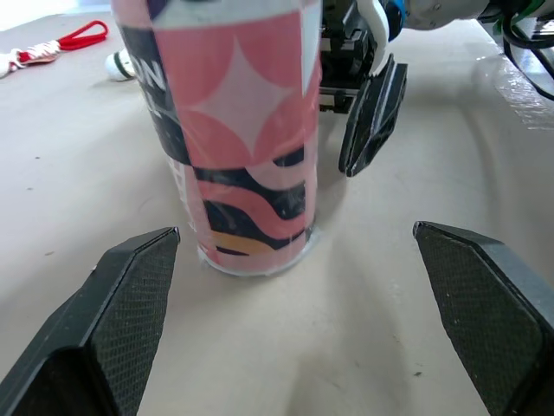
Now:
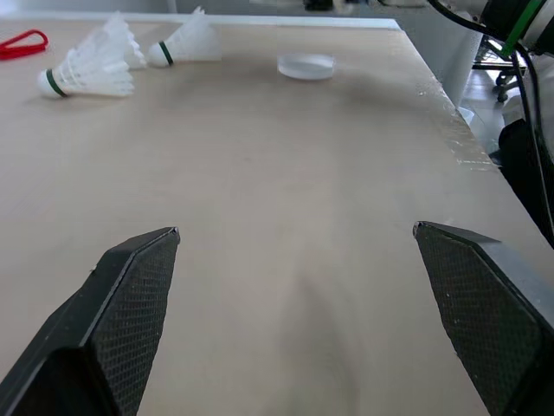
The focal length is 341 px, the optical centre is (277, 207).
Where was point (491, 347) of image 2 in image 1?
on the gripper
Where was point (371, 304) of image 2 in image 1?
hidden
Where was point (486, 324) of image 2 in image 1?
on the gripper
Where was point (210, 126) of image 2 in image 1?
hidden
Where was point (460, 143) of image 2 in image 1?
[536, 109]
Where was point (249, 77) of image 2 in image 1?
hidden
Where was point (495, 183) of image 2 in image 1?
out of view
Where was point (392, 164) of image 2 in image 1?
[460, 132]
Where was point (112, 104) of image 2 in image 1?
hidden
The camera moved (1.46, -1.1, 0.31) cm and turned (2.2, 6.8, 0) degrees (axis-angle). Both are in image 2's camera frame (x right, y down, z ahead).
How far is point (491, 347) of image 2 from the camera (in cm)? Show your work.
Same point in image 1: it moves with the camera, so can't triangulate
Depth ~ 6.7 cm
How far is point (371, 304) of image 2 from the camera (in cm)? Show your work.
Same point in image 1: hidden, so can't triangulate
Depth ~ 14.7 cm
